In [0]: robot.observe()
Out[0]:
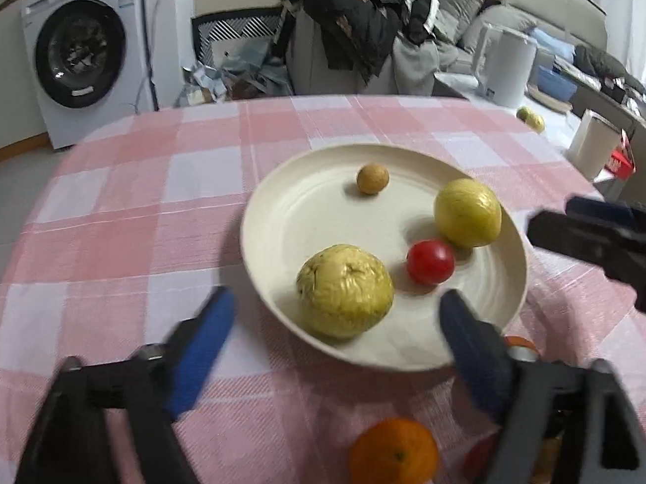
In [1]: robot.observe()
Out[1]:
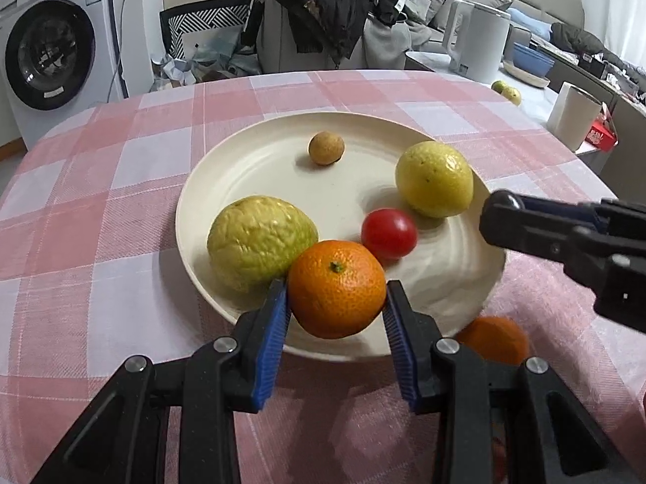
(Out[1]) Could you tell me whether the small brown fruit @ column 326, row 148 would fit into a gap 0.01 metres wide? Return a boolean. False
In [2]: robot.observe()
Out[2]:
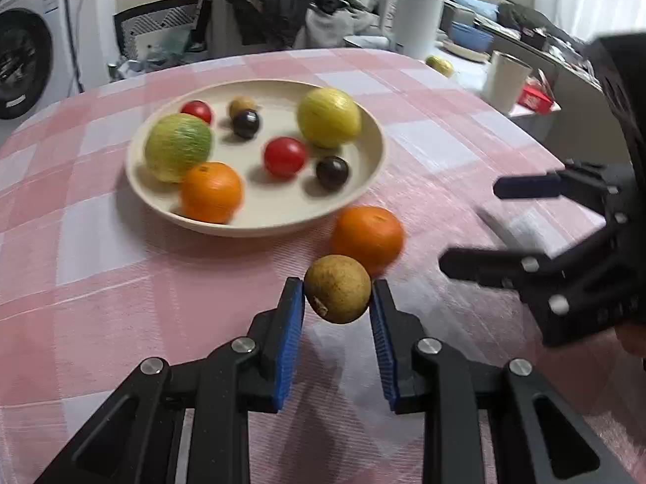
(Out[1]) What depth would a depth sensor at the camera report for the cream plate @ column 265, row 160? About 0.220 metres.
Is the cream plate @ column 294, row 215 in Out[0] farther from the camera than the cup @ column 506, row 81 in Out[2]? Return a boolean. False
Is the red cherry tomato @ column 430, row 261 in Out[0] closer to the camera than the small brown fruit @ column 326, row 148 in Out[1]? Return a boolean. True
